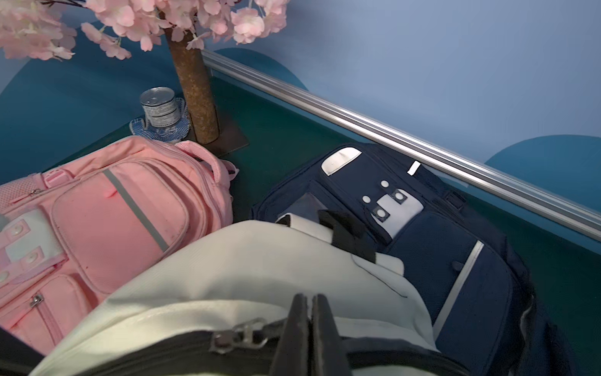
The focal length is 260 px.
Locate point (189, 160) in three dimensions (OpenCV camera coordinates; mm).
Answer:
(-206, -49, 473)

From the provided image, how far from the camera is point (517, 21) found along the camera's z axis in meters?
0.362

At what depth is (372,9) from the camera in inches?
17.73

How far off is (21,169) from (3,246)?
263 mm

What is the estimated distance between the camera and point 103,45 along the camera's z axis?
1.265ft

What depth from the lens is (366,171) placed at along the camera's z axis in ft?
1.754

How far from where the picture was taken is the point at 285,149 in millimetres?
619

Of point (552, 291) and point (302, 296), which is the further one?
point (552, 291)

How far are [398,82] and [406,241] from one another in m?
0.292

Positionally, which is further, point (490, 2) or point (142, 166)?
point (142, 166)

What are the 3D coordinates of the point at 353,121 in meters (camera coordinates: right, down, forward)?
(0.124, -0.148, 0.596)

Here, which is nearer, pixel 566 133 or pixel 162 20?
pixel 162 20

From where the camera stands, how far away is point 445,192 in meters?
0.523

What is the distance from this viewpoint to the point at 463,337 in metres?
0.354

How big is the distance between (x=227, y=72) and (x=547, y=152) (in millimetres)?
740

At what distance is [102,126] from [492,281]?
0.865 metres

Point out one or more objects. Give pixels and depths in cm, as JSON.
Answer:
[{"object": "tin can", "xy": [159, 108], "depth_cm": 59.3}, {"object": "metal slider", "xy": [238, 337], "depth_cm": 10.9}]

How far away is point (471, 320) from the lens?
366 mm
